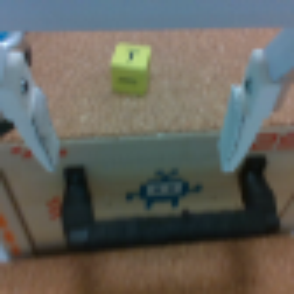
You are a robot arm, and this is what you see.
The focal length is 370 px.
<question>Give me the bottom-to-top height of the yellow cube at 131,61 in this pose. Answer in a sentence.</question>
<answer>As it sits, the yellow cube at 131,61 is 0.035 metres tall.</answer>
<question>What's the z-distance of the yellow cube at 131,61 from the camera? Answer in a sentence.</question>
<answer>The camera sees the yellow cube at 131,61 at a depth of 0.347 metres.</answer>
